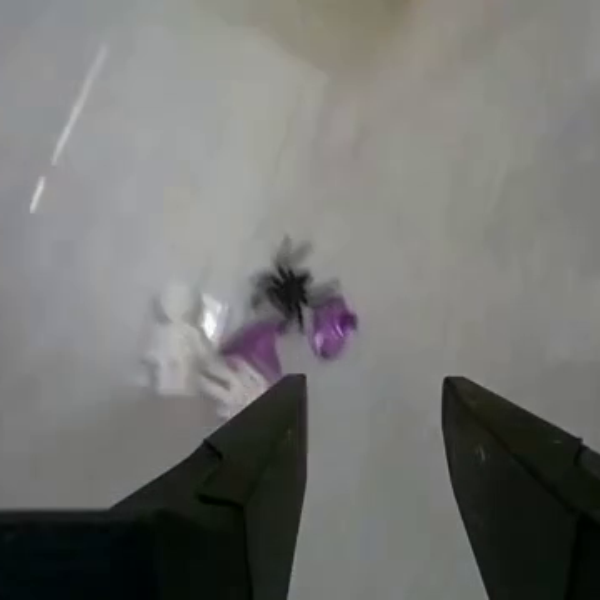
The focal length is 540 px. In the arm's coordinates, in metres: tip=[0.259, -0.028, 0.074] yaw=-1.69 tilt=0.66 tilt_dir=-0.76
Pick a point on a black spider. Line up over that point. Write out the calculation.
Black spider: at (284, 289)
Where the gripper would land: (257, 398)
Error right in the picture ≈ 0.009 m
Error up in the picture ≈ 0.038 m
Picture right, in the arm's axes = (cos(yaw), sin(yaw)) = (cos(-1.69), sin(-1.69)) = (-0.119, -0.993)
Picture up, in the arm's axes = (-sin(yaw), cos(yaw)) = (0.993, -0.119)
Move = error right × picture right + error up × picture up = 0.009 × (-0.119, -0.993) + 0.038 × (0.993, -0.119) = (0.037, -0.013) m
New position = tip + move = (0.259, -0.028) + (0.037, -0.013) = (0.296, -0.041) m
Distance to move = √(0.037² + (-0.013)²) = 0.039 m
Lined up before moving (within 0.02 m)? 0.039 ≥ 0.02, so no
